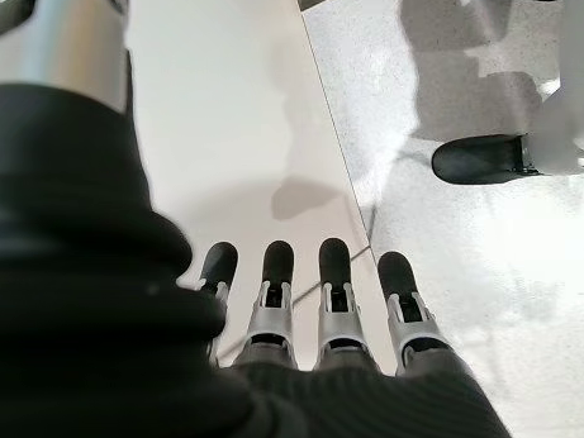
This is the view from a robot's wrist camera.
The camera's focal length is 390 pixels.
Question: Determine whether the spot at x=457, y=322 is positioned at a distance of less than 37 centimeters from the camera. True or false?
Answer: False

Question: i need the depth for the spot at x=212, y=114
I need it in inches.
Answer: 9.9 inches

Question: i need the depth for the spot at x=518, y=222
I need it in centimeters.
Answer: 52.6 centimeters

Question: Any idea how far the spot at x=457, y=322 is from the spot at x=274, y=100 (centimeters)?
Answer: 39.2 centimeters

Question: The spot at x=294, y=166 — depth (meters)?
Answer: 0.358 meters

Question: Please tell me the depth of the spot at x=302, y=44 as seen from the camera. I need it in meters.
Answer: 0.491 meters

